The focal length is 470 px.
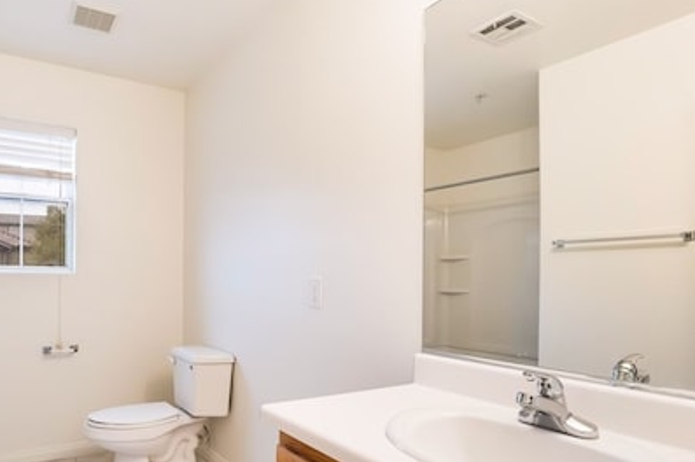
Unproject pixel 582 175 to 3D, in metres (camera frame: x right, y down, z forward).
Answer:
(0.54, -0.12, 1.25)

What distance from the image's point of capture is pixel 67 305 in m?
2.56

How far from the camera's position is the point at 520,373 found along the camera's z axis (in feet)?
3.96

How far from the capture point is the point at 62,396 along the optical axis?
2497mm

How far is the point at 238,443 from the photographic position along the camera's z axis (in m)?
2.32

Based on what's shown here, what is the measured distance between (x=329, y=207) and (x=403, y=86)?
50cm

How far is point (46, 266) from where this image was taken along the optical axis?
253 centimetres

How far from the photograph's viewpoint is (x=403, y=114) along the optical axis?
160cm

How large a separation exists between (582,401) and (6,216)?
284cm

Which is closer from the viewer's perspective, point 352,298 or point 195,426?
point 352,298

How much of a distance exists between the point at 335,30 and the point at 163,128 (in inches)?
64.1

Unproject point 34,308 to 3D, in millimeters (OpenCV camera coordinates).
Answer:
(-1816, 446, 2461)

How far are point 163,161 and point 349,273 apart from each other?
187 cm

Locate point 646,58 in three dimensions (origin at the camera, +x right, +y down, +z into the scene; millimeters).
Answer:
(617, -356, 1161)

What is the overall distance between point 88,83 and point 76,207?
30.0 inches

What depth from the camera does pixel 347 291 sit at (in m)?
1.74

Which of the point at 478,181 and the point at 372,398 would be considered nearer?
the point at 372,398

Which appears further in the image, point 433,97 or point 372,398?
point 433,97

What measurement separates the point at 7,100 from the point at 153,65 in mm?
836

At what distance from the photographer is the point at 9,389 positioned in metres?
2.35

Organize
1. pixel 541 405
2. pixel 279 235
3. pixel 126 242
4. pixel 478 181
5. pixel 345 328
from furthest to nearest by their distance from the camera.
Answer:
pixel 126 242 → pixel 279 235 → pixel 345 328 → pixel 478 181 → pixel 541 405

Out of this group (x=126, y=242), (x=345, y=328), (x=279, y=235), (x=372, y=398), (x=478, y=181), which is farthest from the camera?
(x=126, y=242)

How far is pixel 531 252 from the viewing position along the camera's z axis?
1.33 metres
